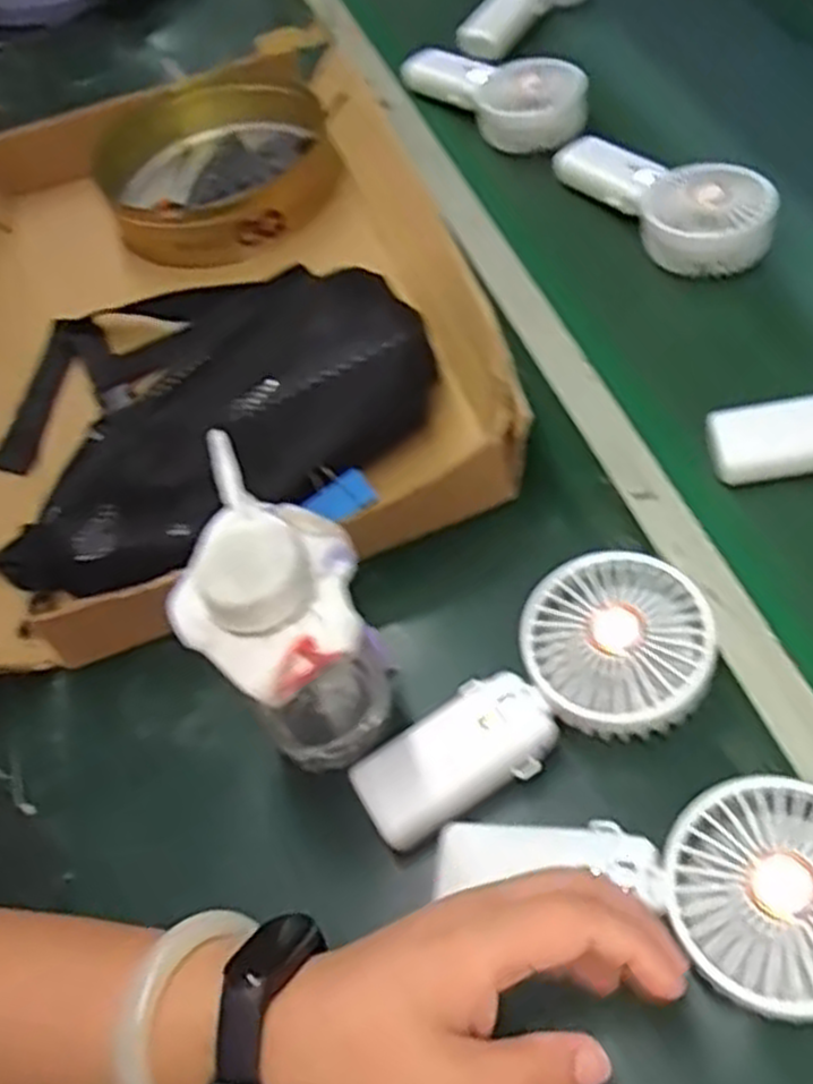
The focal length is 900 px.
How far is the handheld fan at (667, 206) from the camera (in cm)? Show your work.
Edges: (551, 165), (779, 211)
Real size ~ 17.2 cm
Apparent size = sqrt((779 - 551)**2 + (211 - 165)**2) = 233 px
Depth = focal length * real size / apparent size = 900 * 17.2 / 233 = 66.4 cm
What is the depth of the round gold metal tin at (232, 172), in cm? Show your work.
Edges: (92, 169), (342, 169)
Real size ~ 20.3 cm
Apparent size = 342 - 92 = 250 px
Depth = focal length * real size / apparent size = 900 * 20.3 / 250 = 73.1 cm
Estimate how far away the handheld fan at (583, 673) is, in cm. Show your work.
Edges: (348, 775), (709, 605)
Real size ~ 19.4 cm
Apparent size = sqrt((709 - 348)**2 + (775 - 605)**2) = 399 px
Depth = focal length * real size / apparent size = 900 * 19.4 / 399 = 43.8 cm
